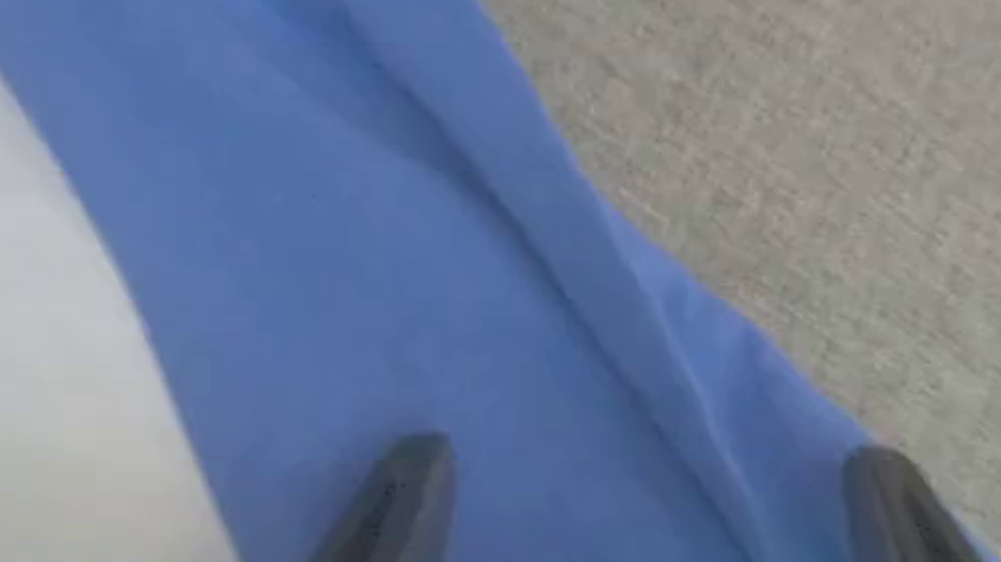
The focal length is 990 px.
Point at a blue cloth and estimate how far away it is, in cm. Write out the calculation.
Location: (392, 275)
Opposite edges: (215, 496), (622, 221)
Size in the image = √((622 - 215)² + (496 - 221)²) = 491 px
Real size ≈ 4.9 cm
Distance = focal length × real size / size in the image = 990 × 4.9 / 491 = 9.9 cm
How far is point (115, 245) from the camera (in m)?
0.094
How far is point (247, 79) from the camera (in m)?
0.098
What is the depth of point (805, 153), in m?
0.125
